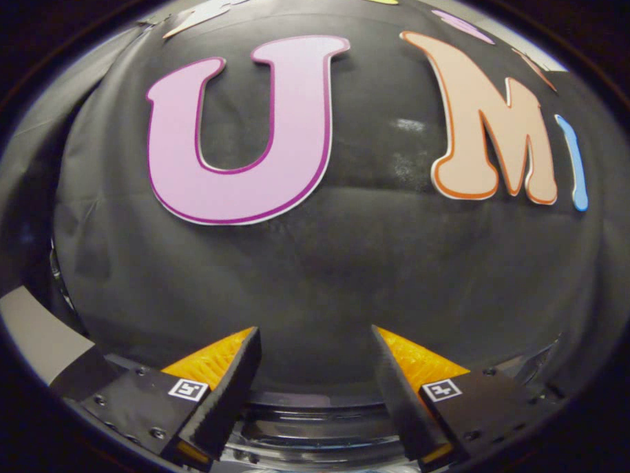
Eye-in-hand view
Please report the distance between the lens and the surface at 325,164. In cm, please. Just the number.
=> 24.7
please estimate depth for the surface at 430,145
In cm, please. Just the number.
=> 22.8
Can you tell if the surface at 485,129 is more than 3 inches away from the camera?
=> yes
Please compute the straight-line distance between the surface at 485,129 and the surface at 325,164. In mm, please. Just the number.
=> 226
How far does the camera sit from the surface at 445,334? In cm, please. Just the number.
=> 30.1
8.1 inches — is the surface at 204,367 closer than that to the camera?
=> yes
